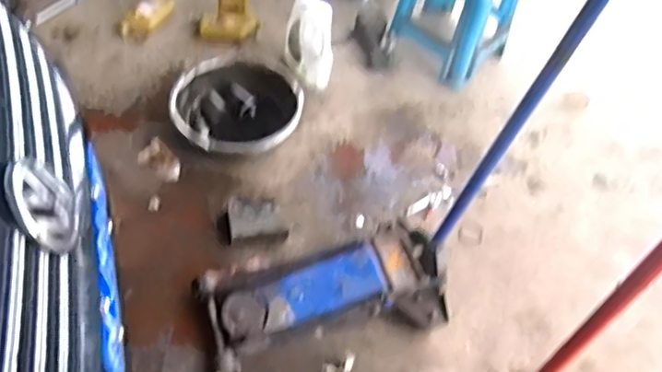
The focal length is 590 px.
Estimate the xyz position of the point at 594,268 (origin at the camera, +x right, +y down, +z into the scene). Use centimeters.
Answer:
(73.2, 23.0, 164.0)

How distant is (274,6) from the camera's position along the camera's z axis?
2.287 meters

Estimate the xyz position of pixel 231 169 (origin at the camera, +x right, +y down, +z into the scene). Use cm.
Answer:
(-29.4, -4.8, 174.6)

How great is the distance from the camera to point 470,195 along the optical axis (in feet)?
4.336

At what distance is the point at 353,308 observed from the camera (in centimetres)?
143.6

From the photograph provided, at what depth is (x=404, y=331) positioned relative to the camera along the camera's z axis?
5.007ft

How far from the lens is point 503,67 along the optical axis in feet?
6.794

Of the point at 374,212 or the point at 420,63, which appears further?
the point at 420,63

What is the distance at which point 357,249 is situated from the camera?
1.504 m

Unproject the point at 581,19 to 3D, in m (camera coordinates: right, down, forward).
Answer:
(0.412, -0.274, 0.971)

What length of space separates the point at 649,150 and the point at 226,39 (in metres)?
1.510

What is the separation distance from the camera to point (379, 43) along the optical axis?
210.8cm

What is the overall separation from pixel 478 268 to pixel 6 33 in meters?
1.260

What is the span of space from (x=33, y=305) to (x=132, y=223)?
0.896 m

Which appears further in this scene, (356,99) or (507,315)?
(356,99)

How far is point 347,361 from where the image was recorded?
1.444 metres

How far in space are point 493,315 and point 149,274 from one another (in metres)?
0.909

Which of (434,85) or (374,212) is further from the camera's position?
(434,85)

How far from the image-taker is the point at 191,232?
1628 mm

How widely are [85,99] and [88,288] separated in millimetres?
1085

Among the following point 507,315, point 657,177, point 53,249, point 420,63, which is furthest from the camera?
point 420,63

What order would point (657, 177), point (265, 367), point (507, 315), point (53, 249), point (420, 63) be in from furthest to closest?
point (420, 63) → point (657, 177) → point (507, 315) → point (265, 367) → point (53, 249)

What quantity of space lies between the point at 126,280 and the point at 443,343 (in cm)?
84.6
